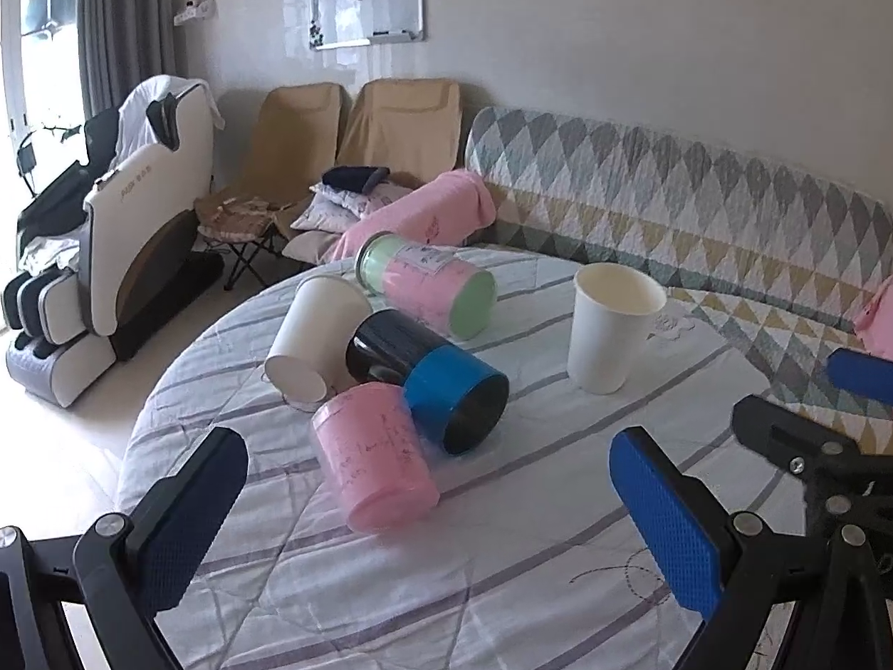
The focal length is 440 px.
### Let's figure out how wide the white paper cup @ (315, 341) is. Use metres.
0.054 metres

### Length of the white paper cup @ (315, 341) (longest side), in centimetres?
Probably 10.9 centimetres.

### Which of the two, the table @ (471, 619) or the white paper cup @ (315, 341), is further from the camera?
The white paper cup is the farther one.

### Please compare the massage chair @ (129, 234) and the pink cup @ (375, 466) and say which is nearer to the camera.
The pink cup is closer to the camera.

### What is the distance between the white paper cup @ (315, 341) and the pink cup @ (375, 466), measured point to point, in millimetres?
Straight line: 129 millimetres.

